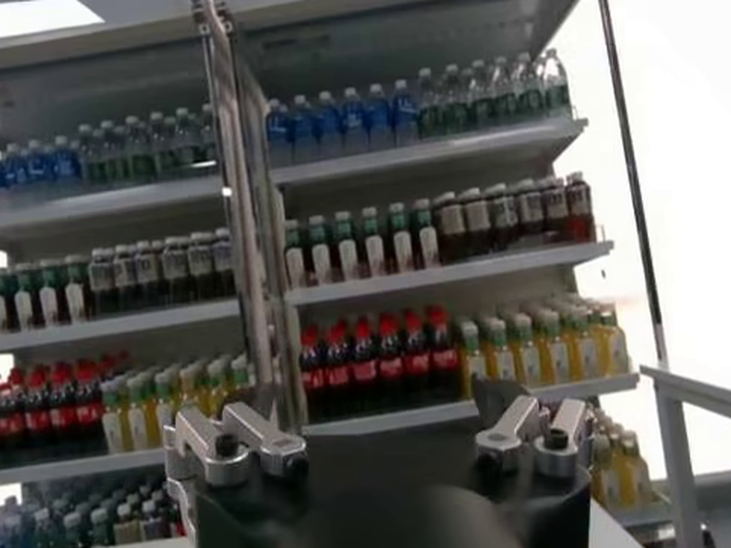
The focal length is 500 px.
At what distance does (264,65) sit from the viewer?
155.9 cm

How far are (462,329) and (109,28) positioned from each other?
3.867 ft

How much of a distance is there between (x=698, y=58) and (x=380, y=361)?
1.700 metres

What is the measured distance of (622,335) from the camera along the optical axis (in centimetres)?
129.1

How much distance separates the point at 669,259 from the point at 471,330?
103.2cm

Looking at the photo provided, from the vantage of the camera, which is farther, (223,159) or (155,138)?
(155,138)

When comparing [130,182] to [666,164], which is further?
[666,164]

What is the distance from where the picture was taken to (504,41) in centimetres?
159.5

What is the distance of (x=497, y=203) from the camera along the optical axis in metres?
1.353

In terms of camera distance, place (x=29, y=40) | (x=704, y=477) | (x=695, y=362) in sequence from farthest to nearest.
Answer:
1. (x=704, y=477)
2. (x=29, y=40)
3. (x=695, y=362)

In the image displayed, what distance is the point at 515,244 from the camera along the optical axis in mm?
1374

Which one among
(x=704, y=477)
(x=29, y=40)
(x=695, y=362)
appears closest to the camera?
(x=695, y=362)

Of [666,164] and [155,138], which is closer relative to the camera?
[155,138]

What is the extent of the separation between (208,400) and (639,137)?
1.760 metres

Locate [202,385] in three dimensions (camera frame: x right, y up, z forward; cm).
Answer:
(-44.1, -29.9, 134.4)

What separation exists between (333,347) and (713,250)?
1.508m

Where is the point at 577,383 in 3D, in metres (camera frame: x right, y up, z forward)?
(0.541, -0.280, 1.278)

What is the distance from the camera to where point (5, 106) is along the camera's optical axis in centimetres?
155.4

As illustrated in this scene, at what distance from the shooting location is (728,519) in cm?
178.9

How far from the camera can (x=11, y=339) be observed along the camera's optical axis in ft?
4.367

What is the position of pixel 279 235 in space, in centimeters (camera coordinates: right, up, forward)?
(-23.6, 10.5, 137.3)

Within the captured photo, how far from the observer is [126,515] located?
129.8 centimetres

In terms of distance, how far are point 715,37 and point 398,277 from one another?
163.5 cm
